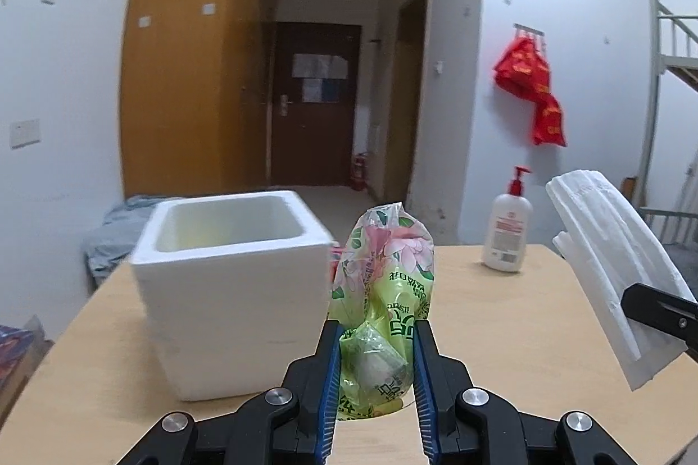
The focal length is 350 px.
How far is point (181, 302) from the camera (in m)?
0.25
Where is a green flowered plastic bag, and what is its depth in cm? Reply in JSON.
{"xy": [383, 282], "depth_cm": 12.2}
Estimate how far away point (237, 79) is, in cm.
180.2
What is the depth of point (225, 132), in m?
1.65
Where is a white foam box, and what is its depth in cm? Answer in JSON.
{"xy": [230, 272], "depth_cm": 26.0}
